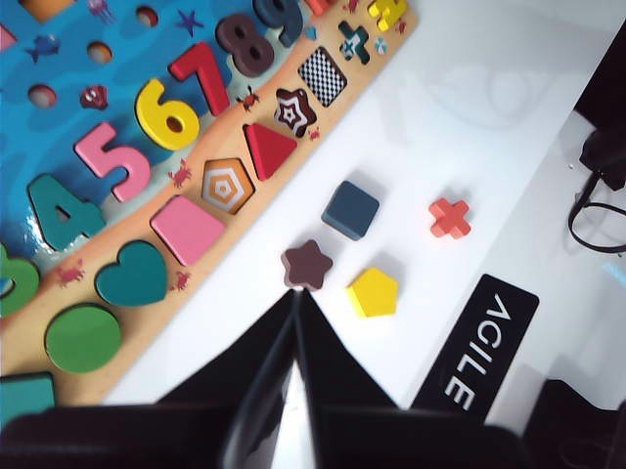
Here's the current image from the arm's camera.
<question>Q: how far are the fingertips from the star cut-out seen at column 305, row 263? Reply in plain English.</question>
<answer>The star cut-out seen at column 305, row 263 is 0.153 meters away.</answer>
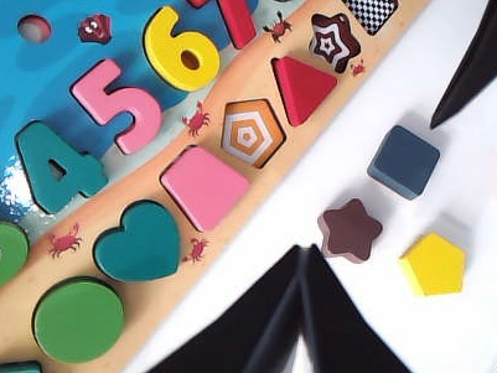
<question>Q: how far are the fingertips from the star cut-out seen at column 350, row 231? Reply in plain English.</question>
<answer>The star cut-out seen at column 350, row 231 is 0.158 meters away.</answer>
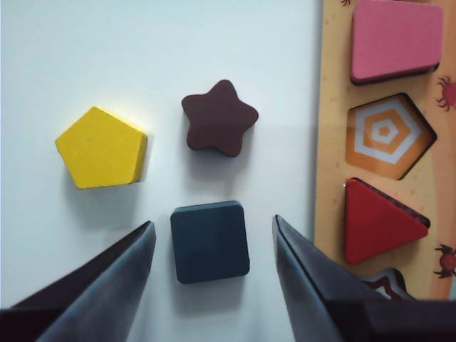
<question>Q: how far are the fingertips from the star cut-out seen at column 219, row 117? Reply in plain English.</question>
<answer>The star cut-out seen at column 219, row 117 is 0.048 meters away.</answer>
